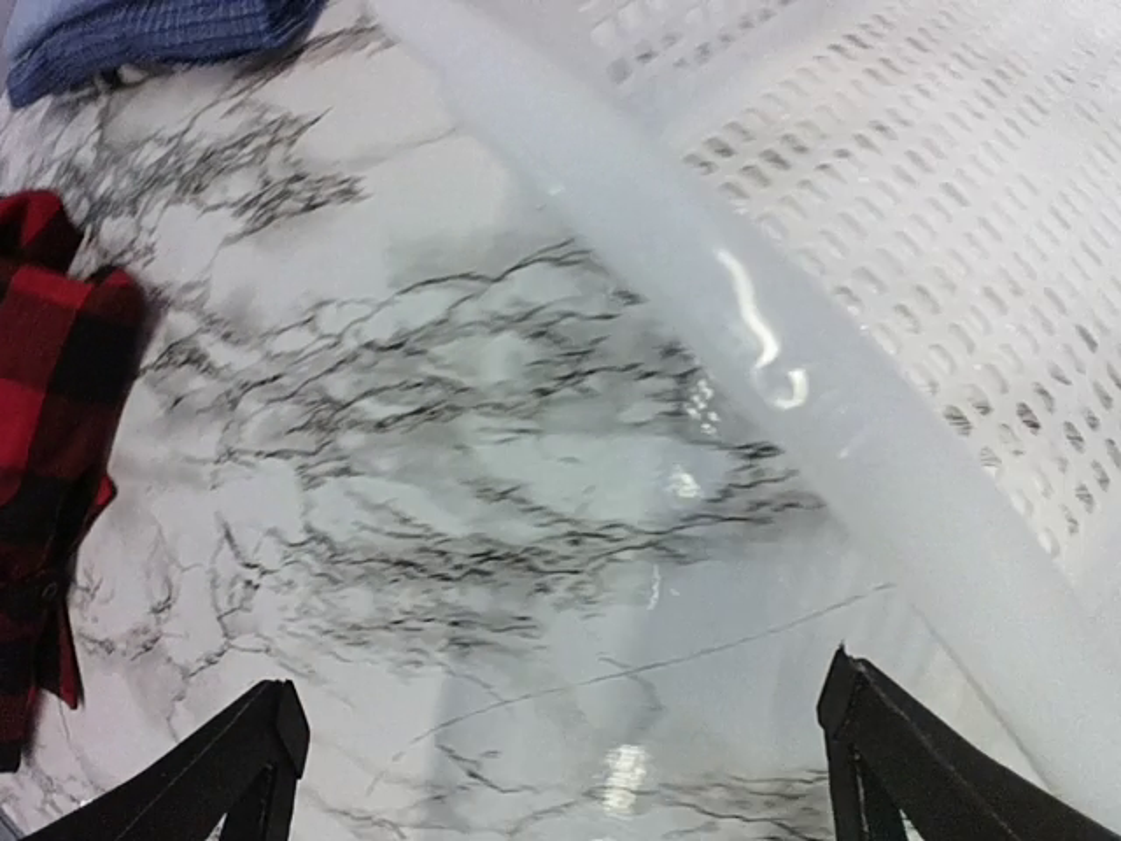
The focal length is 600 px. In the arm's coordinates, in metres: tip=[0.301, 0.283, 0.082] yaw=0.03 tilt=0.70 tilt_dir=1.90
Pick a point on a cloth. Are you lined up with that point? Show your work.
Cloth: at (67, 332)
Going straight down, the gripper lands at: (611, 649)
Gap right in the image ~ -0.212 m
Gap up in the image ~ 0.108 m
Image right, in the arm's axes = (cos(yaw), sin(yaw)) = (cos(0.03), sin(0.03)) = (1.000, 0.030)
Image up, in the arm's axes = (-sin(yaw), cos(yaw)) = (-0.030, 1.000)
Move = gap right * image right + gap up * image up = -0.212 * (1.000, 0.030) + 0.108 * (-0.030, 1.000) = (-0.215, 0.102) m
Target = tip + move = (0.301, 0.283) + (-0.215, 0.102) = (0.086, 0.385) m
Length of the move = sqrt((-0.215)**2 + 0.102**2) = 0.238 m
Lined up (within 0.02 m)? 0.238 >= 0.02, so no
